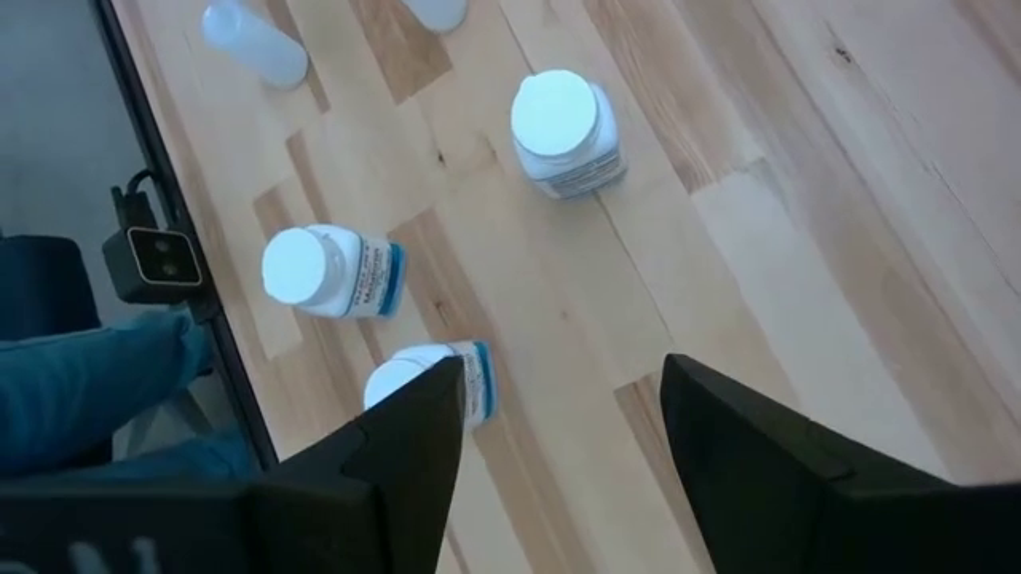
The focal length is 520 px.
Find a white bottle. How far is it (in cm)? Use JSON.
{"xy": [562, 112], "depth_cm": 22.7}
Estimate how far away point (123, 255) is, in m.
0.33
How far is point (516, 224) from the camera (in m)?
0.32
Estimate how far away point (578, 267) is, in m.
0.31
